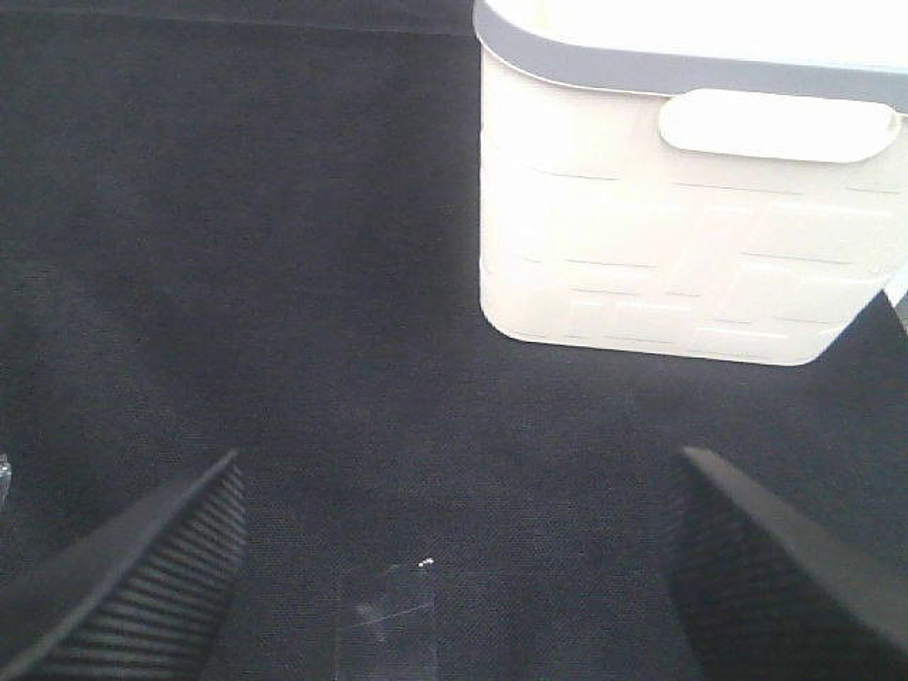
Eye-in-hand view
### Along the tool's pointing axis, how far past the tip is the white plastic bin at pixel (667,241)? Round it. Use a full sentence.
Moving straight along its axis, the tool tip reaches the level of the white plastic bin at pixel (667,241) after 24cm.

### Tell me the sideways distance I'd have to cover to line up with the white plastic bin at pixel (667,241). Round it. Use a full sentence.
The arm's lateral step to align the jaws with the white plastic bin at pixel (667,241) is 11cm right.

